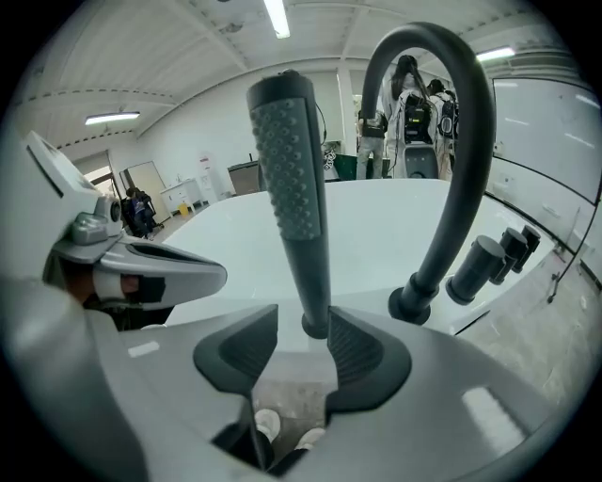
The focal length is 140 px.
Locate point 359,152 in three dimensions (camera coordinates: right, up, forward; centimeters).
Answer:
(88.9, 134.5, 193.7)

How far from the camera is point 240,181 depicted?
2520 mm

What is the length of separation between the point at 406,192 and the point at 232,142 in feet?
10.839

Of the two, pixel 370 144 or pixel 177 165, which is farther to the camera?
pixel 177 165

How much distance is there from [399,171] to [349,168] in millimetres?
1514

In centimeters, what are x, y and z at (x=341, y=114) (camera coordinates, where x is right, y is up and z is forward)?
(80.2, 253.6, 231.5)

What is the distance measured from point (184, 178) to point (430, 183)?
4.509m

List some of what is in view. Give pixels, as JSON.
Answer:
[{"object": "dark holder", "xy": [315, 329]}]

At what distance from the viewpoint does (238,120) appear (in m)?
2.260

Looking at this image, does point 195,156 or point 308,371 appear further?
point 195,156

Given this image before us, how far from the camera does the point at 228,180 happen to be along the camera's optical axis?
294.0 cm

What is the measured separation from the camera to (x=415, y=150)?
0.793 meters

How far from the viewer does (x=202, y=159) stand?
251.7 centimetres

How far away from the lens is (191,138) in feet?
7.783

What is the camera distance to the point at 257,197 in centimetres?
72.4

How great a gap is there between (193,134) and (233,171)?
162.4 cm

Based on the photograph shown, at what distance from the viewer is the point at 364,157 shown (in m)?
1.941

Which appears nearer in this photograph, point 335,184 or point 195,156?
point 335,184
